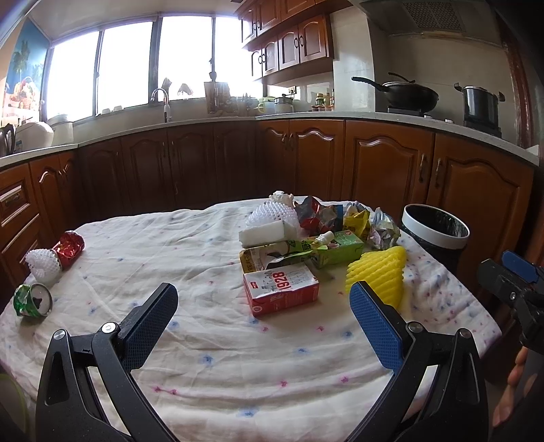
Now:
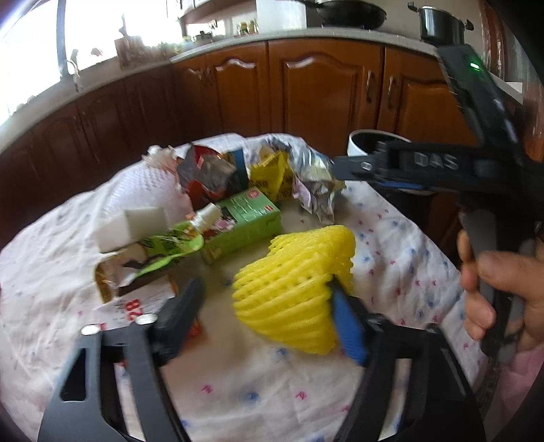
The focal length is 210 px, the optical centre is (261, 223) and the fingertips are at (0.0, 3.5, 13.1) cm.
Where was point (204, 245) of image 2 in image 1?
[325, 251]
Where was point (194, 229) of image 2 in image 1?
[318, 242]
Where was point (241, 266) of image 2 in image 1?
[339, 271]
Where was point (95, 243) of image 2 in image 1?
[222, 242]
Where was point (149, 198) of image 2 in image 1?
[286, 220]
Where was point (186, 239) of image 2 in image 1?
[314, 246]
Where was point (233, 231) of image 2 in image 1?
[339, 248]
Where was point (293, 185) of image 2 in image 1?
[370, 232]
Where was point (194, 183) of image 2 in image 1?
[314, 218]
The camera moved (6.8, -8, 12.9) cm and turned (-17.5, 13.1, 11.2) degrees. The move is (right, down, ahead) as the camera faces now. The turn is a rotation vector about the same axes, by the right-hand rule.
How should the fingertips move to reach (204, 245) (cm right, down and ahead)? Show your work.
In image 1: (325, 251)
Lens distortion: too large to triangulate
Depth ≈ 17.6 cm
Right of the camera ≈ -4.9 cm
Down from the camera ≈ 2.0 cm
Offset = (right, down, depth) - fingertips = (-4.9, 2.0, 17.6) - (0.0, 3.5, 13.1) = (-4.9, -1.5, 4.5) cm
Between the fingers? no
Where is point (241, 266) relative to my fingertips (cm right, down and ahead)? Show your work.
In image 1: (339, 271)
Lens distortion: small
Corrected for the turn = (339, 271) rotated by (17.5, -13.1, -11.2) degrees = (288, 195)
Disparity in y = 195 - 266 = -71 px
Pixels from centre = 195 - 223 = -28 px
Depth = (focal length · move down - pixels from centre · move ahead) / disparity = (210 · (-8) - (-28) · 12.9) / (-71) = (-1680 - (-361.2)) / (-71) = -1318.8 / (-71) = 18.6 cm
Right of the camera = (x - centre x) · depth / focal length = (241 - 261) · 18.6 / 210 = -1.8 cm
Down from the camera = (y - centre y) · depth / focal length = (266 - 223) · 18.6 / 210 = 3.8 cm
Offset = (right, down, depth) - fingertips = (-1.8, 3.8, 18.6) - (0.0, 3.5, 13.1) = (-1.8, 0.3, 5.5) cm
Between the fingers? no
